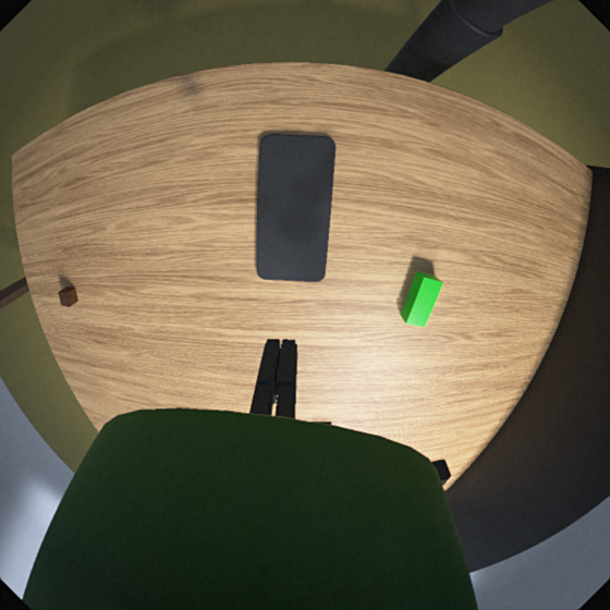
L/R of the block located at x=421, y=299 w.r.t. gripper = right
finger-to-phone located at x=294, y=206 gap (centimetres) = 18
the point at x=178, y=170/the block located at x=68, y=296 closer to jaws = point at x=178, y=170
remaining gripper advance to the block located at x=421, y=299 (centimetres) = 16
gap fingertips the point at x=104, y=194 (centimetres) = 32
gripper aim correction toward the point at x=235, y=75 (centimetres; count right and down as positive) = (-6, -21)
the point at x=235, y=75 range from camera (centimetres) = 19
